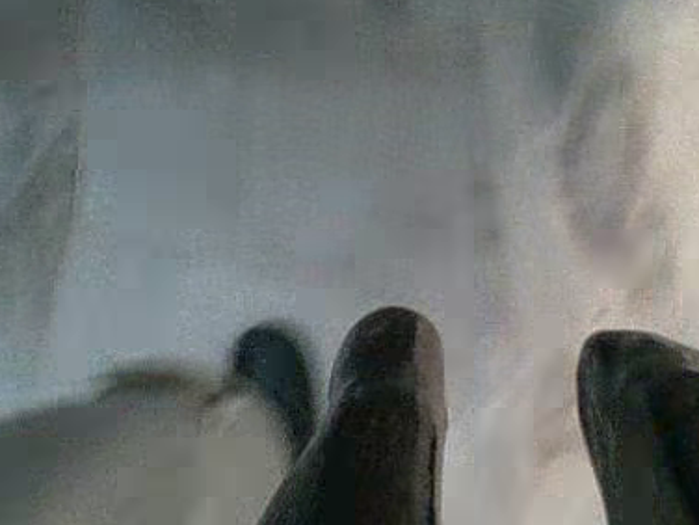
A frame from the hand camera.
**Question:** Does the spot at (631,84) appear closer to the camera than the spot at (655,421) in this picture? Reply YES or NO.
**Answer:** NO.

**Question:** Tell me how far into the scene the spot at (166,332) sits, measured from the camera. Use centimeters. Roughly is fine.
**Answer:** 60

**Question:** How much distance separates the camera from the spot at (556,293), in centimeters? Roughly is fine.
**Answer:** 59

